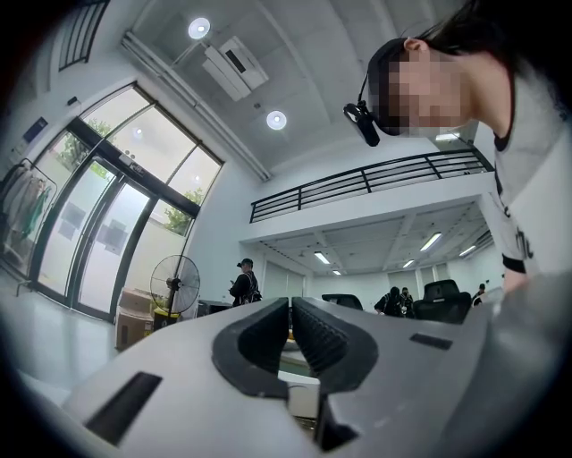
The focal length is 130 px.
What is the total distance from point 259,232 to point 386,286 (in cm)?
629.5

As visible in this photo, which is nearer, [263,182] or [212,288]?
[212,288]

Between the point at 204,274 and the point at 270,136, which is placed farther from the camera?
the point at 270,136

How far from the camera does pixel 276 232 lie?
9.375 feet

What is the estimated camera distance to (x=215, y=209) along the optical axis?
2.981 metres

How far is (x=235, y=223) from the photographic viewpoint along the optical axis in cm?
342.0

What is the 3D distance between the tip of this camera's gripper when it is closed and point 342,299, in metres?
0.906

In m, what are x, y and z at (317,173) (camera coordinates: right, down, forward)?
(0.805, -1.447, 3.357)

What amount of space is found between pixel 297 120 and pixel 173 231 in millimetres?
4693

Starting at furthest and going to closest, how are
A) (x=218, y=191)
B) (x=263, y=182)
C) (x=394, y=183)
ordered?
(x=263, y=182) → (x=218, y=191) → (x=394, y=183)

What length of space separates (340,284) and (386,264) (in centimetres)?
249.6

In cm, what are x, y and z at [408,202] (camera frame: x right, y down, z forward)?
(195.5, -42.0, 170.5)

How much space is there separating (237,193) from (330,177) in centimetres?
254.6

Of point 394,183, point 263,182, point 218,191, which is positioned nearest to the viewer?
point 394,183

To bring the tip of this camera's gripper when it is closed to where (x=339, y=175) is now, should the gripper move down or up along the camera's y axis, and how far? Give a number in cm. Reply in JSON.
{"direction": "up", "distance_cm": 125.1}

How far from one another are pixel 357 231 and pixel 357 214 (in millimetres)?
895

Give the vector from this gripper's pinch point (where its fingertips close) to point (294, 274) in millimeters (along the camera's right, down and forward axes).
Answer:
(316, 1974, 5680)

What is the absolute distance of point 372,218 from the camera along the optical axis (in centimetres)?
204.3

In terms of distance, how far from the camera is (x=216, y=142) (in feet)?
10.255

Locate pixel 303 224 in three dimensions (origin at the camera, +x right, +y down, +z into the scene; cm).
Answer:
(31.5, -7.2, 258.9)

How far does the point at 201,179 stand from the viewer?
2.995 meters

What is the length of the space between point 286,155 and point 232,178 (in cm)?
192.3

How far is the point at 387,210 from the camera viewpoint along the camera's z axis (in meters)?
1.862

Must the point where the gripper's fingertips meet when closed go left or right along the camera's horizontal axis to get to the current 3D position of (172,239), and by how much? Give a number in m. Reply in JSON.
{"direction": "left", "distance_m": 2.321}

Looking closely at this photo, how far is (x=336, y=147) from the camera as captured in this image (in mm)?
3357

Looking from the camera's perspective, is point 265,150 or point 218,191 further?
point 265,150

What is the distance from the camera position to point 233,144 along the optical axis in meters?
3.364
